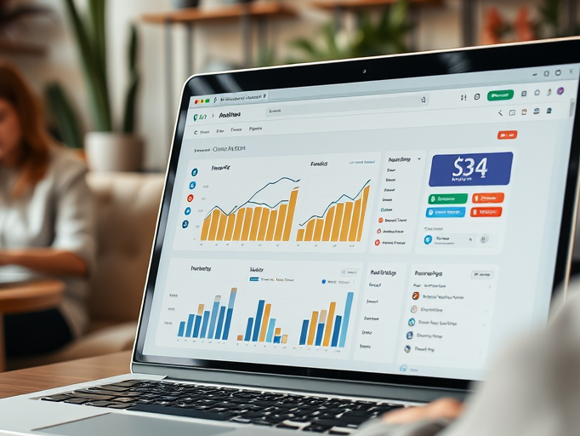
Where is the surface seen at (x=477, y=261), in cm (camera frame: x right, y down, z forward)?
(14, 3, 65)

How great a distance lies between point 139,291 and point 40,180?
44cm

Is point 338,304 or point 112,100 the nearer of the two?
point 338,304

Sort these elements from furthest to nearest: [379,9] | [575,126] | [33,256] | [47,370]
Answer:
1. [379,9]
2. [33,256]
3. [47,370]
4. [575,126]

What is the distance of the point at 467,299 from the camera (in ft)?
2.12

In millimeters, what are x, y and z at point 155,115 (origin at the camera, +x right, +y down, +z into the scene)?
(-737, -560, 4727)

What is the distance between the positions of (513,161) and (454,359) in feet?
0.51

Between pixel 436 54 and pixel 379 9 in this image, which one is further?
pixel 379 9

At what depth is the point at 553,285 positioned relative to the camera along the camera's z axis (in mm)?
620

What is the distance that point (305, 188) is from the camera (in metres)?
0.74

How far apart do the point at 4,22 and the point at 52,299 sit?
2.94 metres

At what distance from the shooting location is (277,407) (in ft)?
2.05

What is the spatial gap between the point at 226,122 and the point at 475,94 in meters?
0.24

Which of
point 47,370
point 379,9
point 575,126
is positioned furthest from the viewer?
point 379,9

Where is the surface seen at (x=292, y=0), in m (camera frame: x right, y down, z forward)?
(0.01, -1.11, 4.44)

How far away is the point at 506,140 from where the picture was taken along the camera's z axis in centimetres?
67

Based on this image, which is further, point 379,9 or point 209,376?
point 379,9

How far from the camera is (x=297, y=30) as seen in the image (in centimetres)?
445

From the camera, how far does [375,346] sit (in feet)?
2.20

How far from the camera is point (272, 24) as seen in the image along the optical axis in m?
4.50

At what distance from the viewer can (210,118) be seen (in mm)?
820

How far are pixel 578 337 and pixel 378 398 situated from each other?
444mm

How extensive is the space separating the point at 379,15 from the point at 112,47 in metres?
1.52
